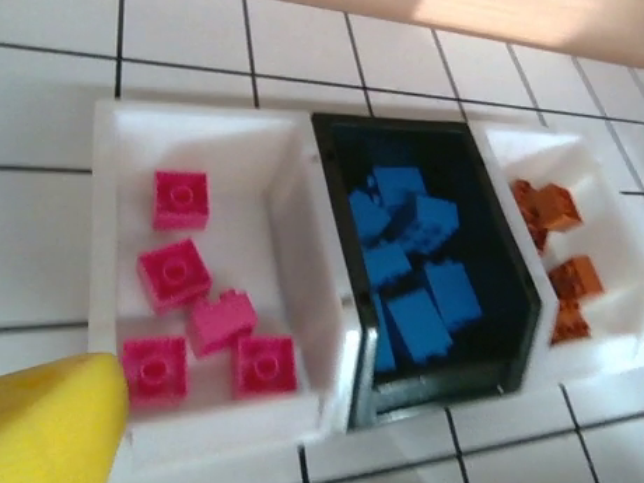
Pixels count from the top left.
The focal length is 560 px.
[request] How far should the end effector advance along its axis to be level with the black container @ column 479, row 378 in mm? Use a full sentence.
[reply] The forward offset of the black container @ column 479, row 378 from the gripper's fingertips along the gripper's pointing direction is 175 mm.
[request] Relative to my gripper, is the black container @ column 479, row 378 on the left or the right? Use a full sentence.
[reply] The side of the gripper that the black container @ column 479, row 378 is on is the right.
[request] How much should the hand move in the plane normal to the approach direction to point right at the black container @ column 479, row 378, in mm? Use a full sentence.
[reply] The alignment correction needed for the black container @ column 479, row 378 in the gripper's own frame is 58 mm to the right and 182 mm down.
